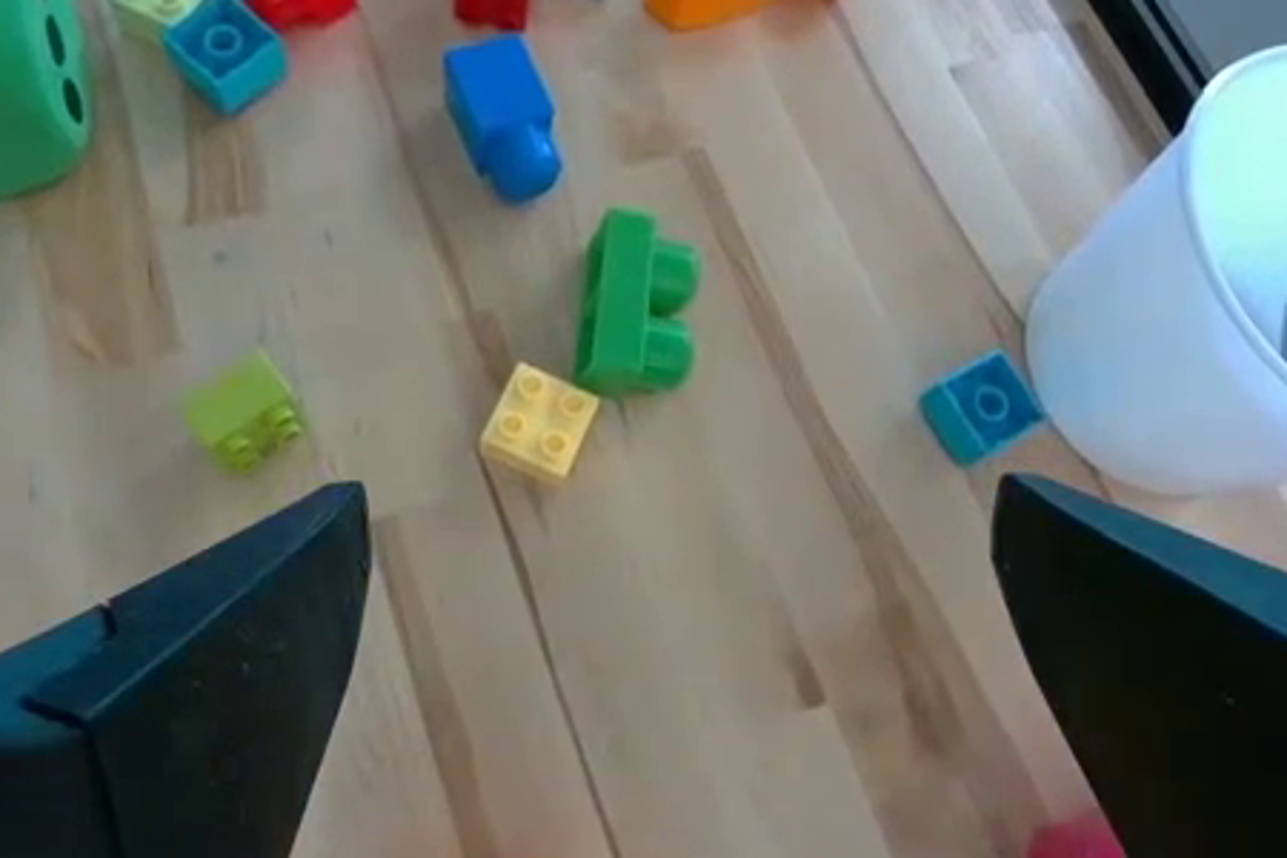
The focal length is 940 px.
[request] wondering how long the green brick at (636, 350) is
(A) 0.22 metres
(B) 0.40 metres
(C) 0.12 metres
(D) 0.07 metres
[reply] (D)
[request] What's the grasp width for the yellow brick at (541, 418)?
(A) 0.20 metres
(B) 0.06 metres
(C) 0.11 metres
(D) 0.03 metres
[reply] (D)
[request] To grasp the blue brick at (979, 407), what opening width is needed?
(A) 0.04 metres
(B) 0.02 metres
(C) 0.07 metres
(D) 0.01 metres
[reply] (A)
